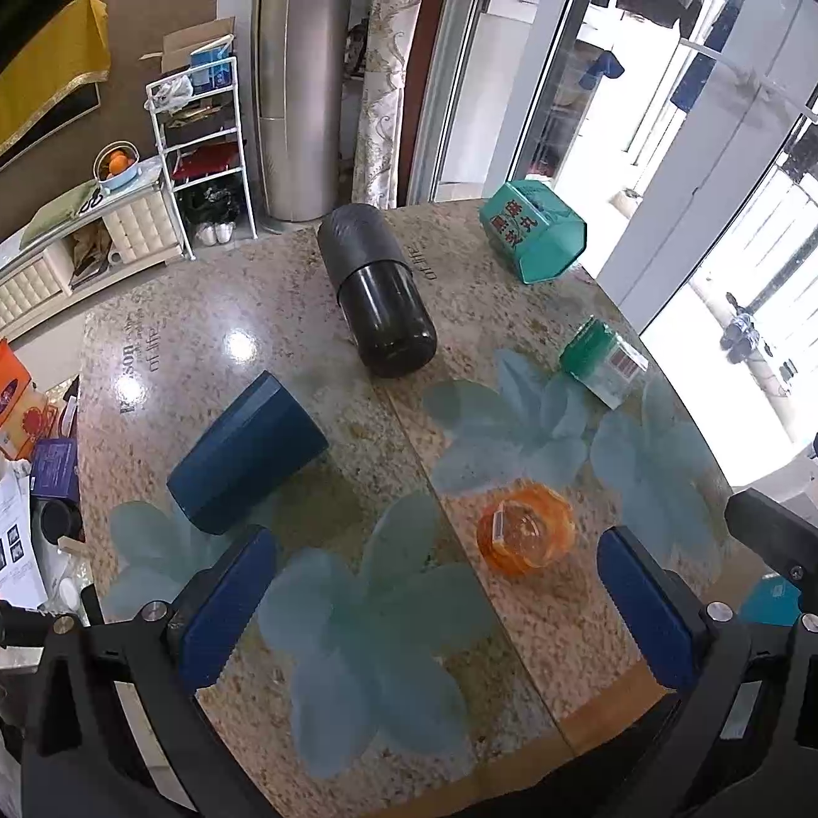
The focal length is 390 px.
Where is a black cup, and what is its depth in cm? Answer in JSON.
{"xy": [379, 301], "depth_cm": 30.4}
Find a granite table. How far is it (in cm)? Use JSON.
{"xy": [250, 315], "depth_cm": 35.4}
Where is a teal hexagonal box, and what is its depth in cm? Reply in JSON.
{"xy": [531, 230], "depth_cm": 37.1}
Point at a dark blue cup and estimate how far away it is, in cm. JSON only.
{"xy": [248, 448], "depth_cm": 23.5}
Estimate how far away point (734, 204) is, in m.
0.447
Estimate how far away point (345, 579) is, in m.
0.267
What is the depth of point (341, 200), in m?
1.502
